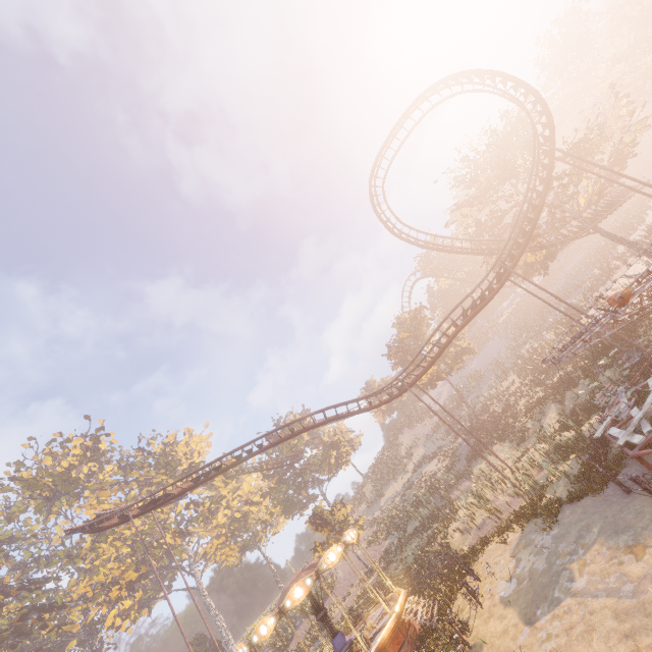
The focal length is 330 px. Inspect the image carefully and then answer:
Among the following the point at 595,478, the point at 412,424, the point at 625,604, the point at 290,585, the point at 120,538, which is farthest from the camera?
the point at 412,424

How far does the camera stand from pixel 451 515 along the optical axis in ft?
74.2

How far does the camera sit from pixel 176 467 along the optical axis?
48344 mm

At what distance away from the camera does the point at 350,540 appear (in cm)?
1695

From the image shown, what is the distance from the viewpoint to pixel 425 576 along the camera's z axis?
2166cm

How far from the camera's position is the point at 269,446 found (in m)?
24.6

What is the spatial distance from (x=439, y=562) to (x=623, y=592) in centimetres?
1612

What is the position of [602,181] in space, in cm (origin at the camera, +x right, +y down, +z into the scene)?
(2401, -1251, 2830)

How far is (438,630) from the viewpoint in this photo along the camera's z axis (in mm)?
14039

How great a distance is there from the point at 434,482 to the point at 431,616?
18899 millimetres

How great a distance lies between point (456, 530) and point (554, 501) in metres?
8.14

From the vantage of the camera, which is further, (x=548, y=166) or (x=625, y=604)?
(x=548, y=166)

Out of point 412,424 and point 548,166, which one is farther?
point 412,424

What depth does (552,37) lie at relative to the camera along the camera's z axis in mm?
48312

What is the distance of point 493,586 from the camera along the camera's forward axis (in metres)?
12.8

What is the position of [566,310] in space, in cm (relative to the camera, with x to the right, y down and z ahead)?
(2852, -187, 3859)

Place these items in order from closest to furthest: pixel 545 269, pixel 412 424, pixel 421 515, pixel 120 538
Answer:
pixel 421 515 → pixel 545 269 → pixel 120 538 → pixel 412 424

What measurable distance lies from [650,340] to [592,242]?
58249 millimetres

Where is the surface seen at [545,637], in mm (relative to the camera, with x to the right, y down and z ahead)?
(5714, 8100, 8484)

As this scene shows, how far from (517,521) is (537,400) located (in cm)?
1490

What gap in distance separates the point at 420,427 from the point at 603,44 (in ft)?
226

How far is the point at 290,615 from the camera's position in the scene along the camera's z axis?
39.9 meters

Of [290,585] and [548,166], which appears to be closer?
[290,585]
